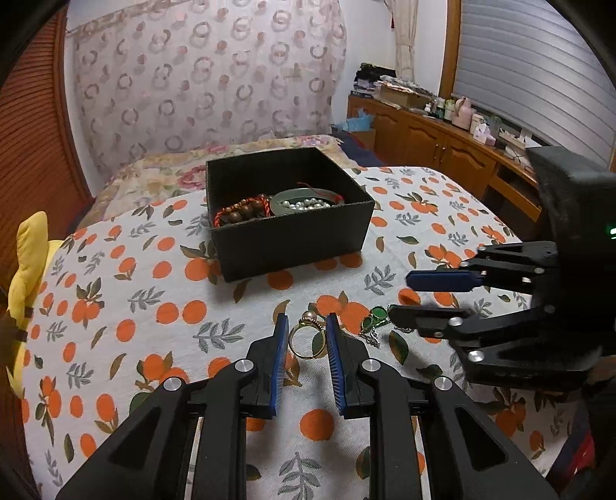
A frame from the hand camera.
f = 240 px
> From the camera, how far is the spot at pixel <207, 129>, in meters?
approximately 1.614 m
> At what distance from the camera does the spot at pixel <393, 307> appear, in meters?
approximately 0.147 m
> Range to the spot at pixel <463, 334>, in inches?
approximately 4.0 in
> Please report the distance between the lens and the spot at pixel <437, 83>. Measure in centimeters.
approximately 131.9 cm
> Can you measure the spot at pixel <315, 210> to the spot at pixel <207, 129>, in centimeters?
approximately 197.8 cm
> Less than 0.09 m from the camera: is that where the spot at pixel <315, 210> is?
no
